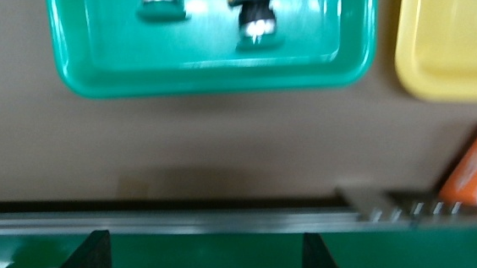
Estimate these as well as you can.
**Looking at this photo, which direction (right or left) should the gripper shift to line up with the green tray at 112,53?**
left

**To move the yellow tray at 447,45 onto the spot where the green tray at 112,53 is, which way and how far in camera left/right, up/down and forward/back? [inches] No need to be exact.**
left by 11 in, down by 0 in, forward by 0 in

